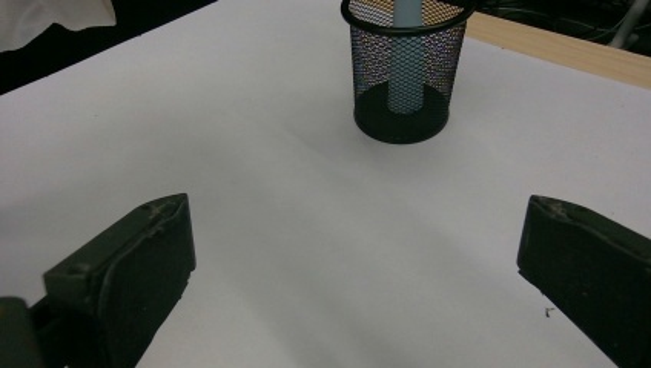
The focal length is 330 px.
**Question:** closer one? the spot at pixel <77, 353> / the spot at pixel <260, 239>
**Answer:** The spot at pixel <77, 353> is nearer.

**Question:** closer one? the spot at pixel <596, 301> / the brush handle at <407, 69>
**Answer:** The spot at pixel <596, 301> is nearer.

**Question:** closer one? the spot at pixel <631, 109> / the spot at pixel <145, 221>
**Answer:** The spot at pixel <145, 221> is nearer.

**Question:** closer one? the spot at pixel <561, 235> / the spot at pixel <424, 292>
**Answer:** The spot at pixel <561, 235> is nearer.

